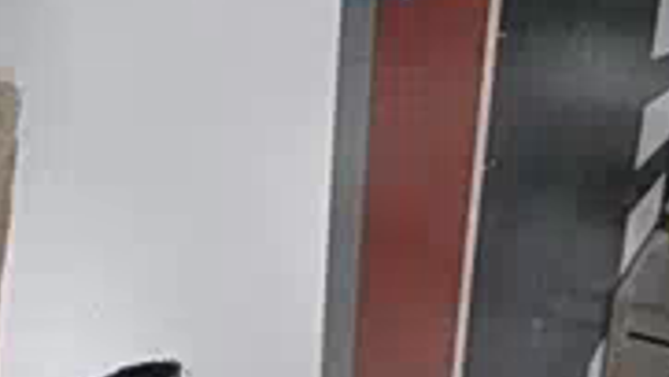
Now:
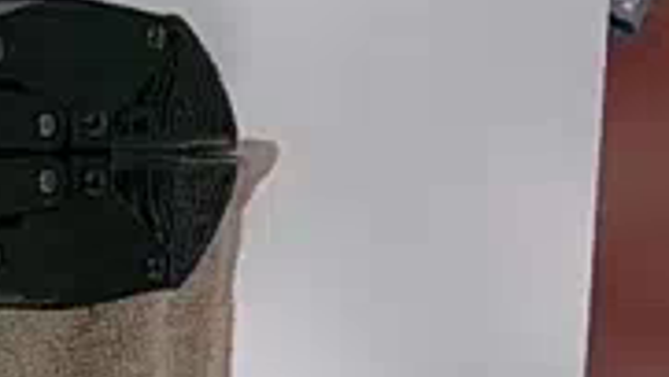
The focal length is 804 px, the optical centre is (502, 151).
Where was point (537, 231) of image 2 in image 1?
[271, 202]
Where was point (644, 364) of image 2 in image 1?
[421, 314]
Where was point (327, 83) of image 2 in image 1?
[19, 60]
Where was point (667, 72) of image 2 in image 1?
[444, 29]
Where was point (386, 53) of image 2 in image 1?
[90, 29]
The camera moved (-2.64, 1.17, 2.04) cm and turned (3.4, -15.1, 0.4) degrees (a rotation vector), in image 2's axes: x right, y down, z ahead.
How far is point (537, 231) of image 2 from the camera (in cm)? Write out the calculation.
Match in image 1: (271, 202)
Lens distortion: small
With the camera's turn undone = (271, 202) rotated by (-3.4, 15.1, -0.4) degrees = (489, 248)
Shift in x = 489 - 537 = -48 px
Pixels from centre = 489 - 502 = -13 px
Depth = (focal length × move right - pixels from centre × move ahead) / shift = (804 × (-2.64) - (-13) × 2.04) / (-48) = (-2122.56 - (-26.52)) / (-48) = -2096.04 / (-48) = 43.7 cm
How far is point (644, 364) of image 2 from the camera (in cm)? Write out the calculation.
Match in image 1: (421, 314)
Lens distortion: small
With the camera's turn undone = (421, 314) rotated by (-3.4, 15.1, -0.4) degrees = (636, 366)
Shift in x = 636 - 644 = -8 px, too small to triangulate
Depth by eye ≈ 285.2 cm
